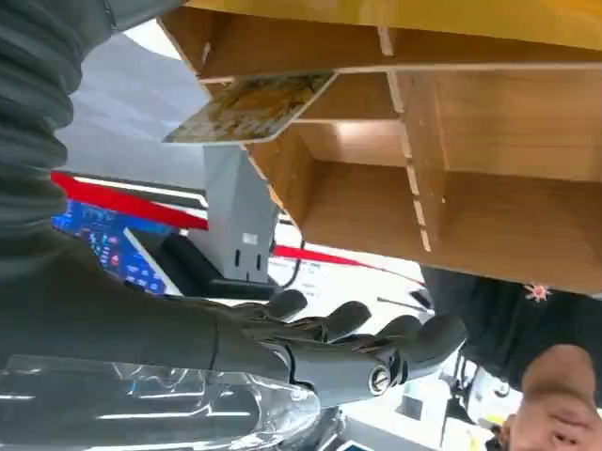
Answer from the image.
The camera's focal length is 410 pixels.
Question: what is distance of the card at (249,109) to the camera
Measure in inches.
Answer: 6.6in

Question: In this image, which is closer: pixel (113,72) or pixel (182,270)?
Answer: pixel (182,270)

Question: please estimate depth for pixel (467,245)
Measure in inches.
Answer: 9.2in

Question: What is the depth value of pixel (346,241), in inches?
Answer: 10.7in

